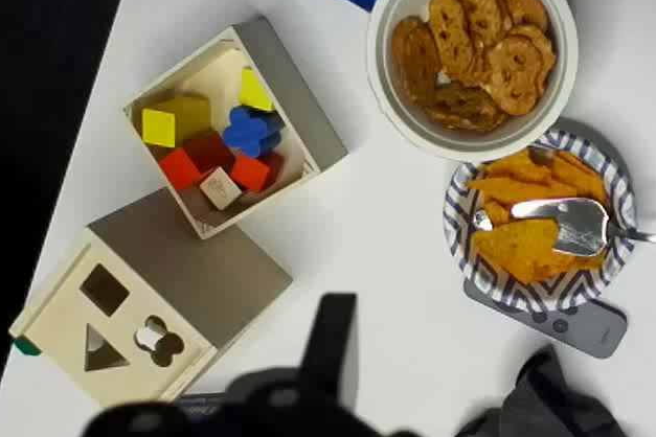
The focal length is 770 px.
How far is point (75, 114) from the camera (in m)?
1.653
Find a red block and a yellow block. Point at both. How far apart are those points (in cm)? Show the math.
Red block: at (179, 166), depth ≈ 63.6 cm
Yellow block: at (174, 119), depth ≈ 63.0 cm
Gap across the image ≈ 3.8 cm
Depth gap = 63.6 - 63.0 = 0.6 cm
Total distance = √(gap across the image² + depth gap²) = √(3.8² + 0.6²) = 3.8 cm
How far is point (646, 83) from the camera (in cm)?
57.0
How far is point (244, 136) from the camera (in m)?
0.629
